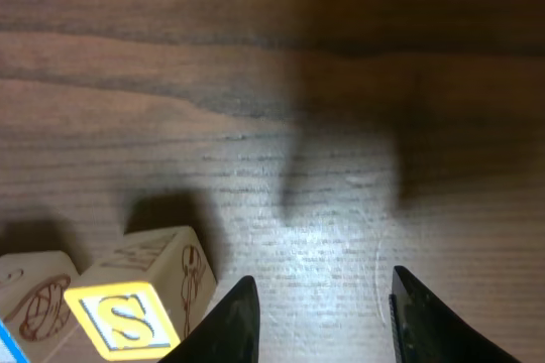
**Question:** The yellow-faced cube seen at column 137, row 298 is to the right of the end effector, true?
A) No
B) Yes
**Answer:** A

